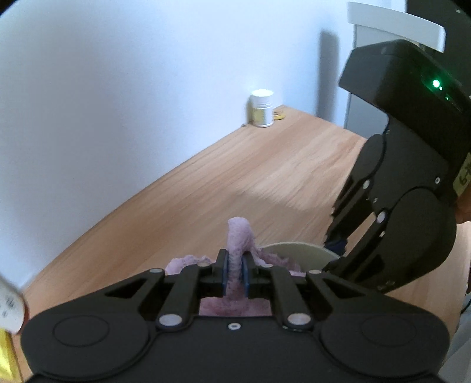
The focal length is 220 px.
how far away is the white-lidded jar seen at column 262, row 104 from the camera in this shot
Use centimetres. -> About 38.7 centimetres
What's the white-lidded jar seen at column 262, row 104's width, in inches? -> About 1.6 inches
